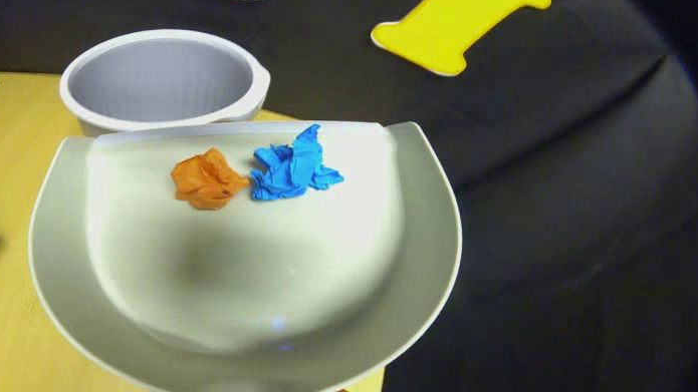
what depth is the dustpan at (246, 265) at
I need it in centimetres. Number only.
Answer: 15.6
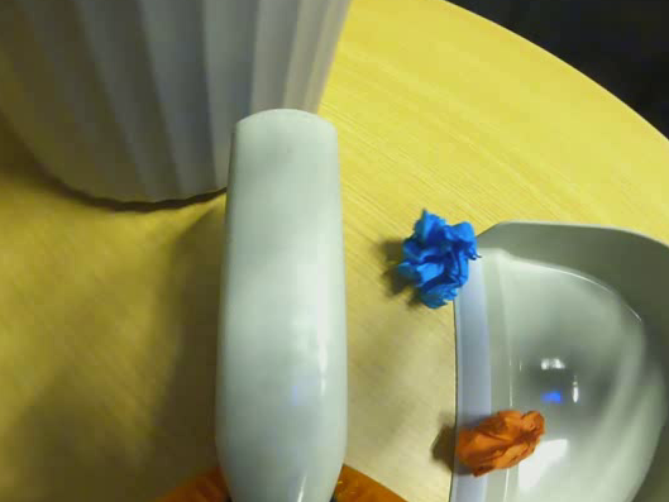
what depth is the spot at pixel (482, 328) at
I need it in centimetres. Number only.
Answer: 18.9
